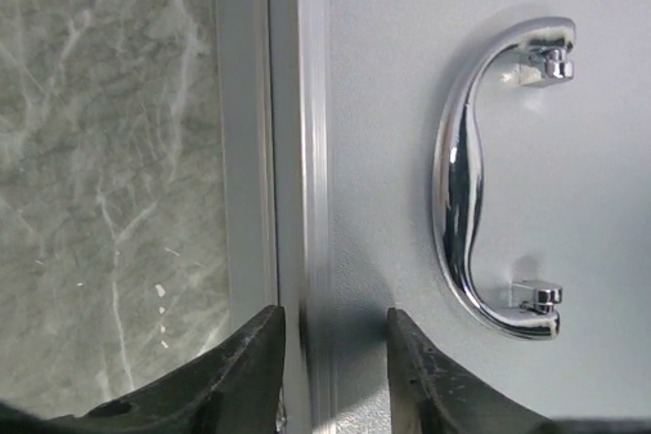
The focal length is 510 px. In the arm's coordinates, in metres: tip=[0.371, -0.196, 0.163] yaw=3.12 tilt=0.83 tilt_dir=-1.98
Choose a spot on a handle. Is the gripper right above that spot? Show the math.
Handle: at (540, 41)
Going straight down, the gripper lands at: (359, 321)
Offset right in the picture ≈ 0.052 m
Offset up in the picture ≈ 0.082 m
Picture right, in the arm's axes = (cos(yaw), sin(yaw)) = (cos(3.12), sin(3.12)) = (-1.000, 0.022)
Picture up, in the arm's axes = (-sin(yaw), cos(yaw)) = (-0.022, -1.000)
Move = offset right * picture right + offset up * picture up = 0.052 * (-1.000, 0.022) + 0.082 * (-0.022, -1.000) = (-0.054, -0.081) m
Target = tip + move = (0.371, -0.196) + (-0.054, -0.081) = (0.317, -0.277) m
Distance to move = sqrt((-0.054)^2 + (-0.081)^2) = 0.097 m
Lined up (within 0.02 m)? 0.097 >= 0.02, so no
